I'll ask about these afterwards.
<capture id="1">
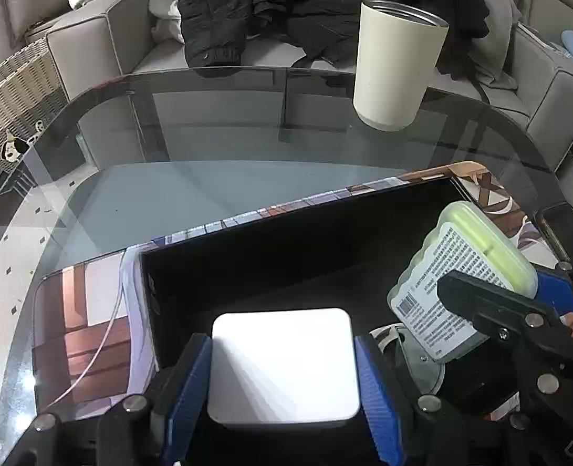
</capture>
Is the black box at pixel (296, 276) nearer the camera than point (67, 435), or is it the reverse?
Pretty sure it's point (67, 435).
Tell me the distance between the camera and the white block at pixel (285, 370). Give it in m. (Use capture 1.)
Approximately 0.109 m.
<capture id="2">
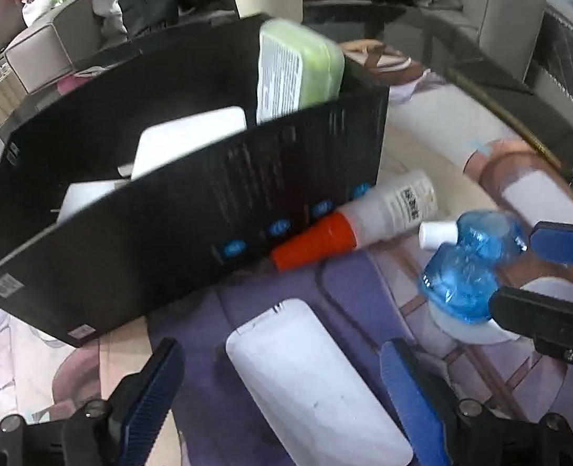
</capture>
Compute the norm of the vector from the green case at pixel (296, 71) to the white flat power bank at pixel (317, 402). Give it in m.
It's about 0.131 m.
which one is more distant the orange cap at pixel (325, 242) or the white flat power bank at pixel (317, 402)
Farther: the orange cap
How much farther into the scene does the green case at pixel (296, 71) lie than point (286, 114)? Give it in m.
The green case at pixel (296, 71) is 0.021 m farther back.
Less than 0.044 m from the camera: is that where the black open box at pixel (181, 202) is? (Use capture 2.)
No
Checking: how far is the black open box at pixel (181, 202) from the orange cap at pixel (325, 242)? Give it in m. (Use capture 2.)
0.063 m or so.
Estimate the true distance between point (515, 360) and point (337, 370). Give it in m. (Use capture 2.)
They're about 0.086 m apart.
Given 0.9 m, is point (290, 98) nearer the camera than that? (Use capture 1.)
Yes
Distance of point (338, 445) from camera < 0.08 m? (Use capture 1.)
No
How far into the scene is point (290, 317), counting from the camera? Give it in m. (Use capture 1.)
Depth: 0.120 m.
